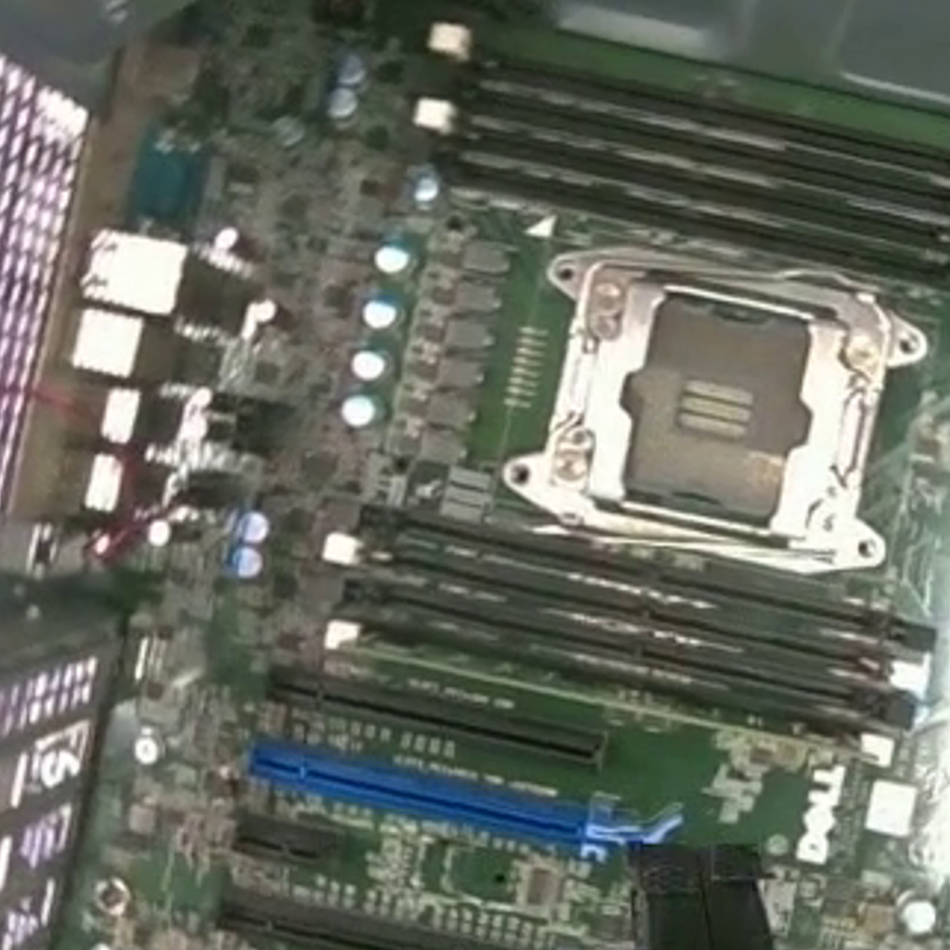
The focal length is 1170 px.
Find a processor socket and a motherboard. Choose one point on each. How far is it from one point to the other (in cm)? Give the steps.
Processor socket: at (718, 390), depth ≈ 31.3 cm
Motherboard: at (653, 411), depth ≈ 31.3 cm
Offset across the image ≈ 1.8 cm
Depth offset = 31.3 - 31.3 = 0.0 cm
Straight-line distance = √(offset across the image² + depth offset²) = √(1.8² + 0.0²) = 1.8 cm
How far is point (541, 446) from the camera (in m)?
0.314
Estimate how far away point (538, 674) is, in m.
0.309
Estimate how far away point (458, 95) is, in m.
0.306
